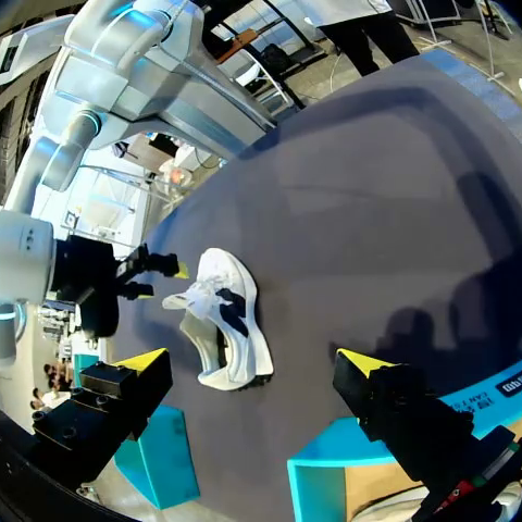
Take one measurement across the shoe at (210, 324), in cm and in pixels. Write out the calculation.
Actual size ≈ 13.7 cm
Endpoints: (187, 336), (255, 304)
Size in pixels = √((255 - 187)² + (336 - 304)²) = 75 px
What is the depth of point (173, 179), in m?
2.324
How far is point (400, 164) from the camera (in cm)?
29.9
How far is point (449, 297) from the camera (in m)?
0.221
